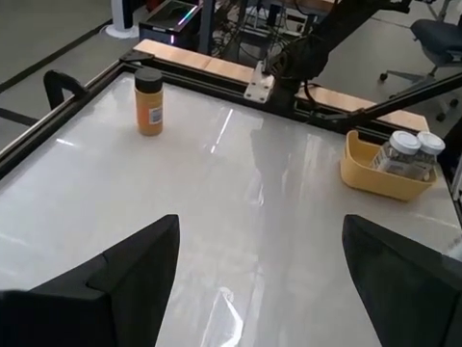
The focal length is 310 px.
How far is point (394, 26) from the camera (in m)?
3.905
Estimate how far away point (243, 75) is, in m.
0.772
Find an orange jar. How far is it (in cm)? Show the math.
Position in the image: (149, 77)
Endpoints: (148, 67), (148, 135)
Apparent span = 135 - 67 = 68 px
Physical span ≈ 11.7 cm
Depth = focal length * physical span / apparent span = 310 * 11.7 / 68 = 53.3 cm
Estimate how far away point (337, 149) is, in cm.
63.5
